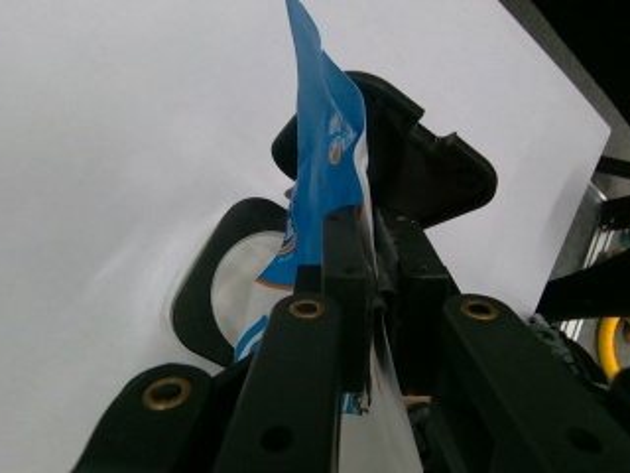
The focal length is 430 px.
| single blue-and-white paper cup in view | NO |
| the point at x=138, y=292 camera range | 24.3 cm |
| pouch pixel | x=325, y=160 |
